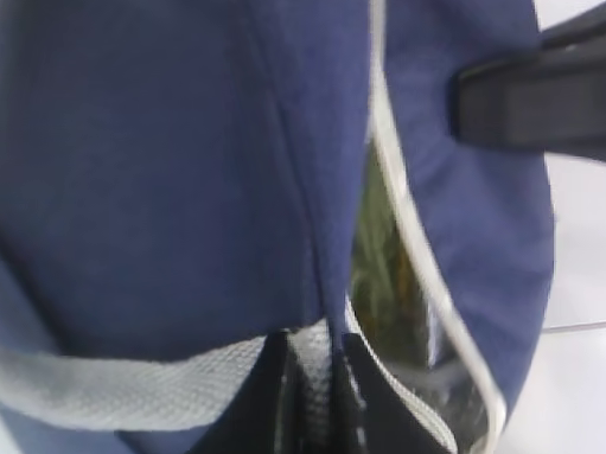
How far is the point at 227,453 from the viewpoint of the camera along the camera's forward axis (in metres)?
0.075

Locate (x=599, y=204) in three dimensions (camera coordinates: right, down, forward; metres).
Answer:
(0.340, -0.026, 0.675)

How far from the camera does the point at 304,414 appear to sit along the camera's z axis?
0.101 meters

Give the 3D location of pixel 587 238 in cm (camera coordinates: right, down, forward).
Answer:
(33.7, 1.4, 69.6)

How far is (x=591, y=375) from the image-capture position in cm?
75.6

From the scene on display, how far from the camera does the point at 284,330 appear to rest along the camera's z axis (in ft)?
0.385

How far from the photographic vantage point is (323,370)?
0.329 feet

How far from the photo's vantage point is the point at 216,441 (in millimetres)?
79

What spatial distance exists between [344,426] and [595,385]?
2.579ft

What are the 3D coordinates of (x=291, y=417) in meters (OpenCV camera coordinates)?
(-0.002, 0.030, 0.091)

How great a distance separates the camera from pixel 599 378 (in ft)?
2.473

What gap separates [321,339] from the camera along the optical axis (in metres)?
0.102

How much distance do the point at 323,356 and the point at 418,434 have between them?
2.4 cm

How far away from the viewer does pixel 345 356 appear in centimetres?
10.3
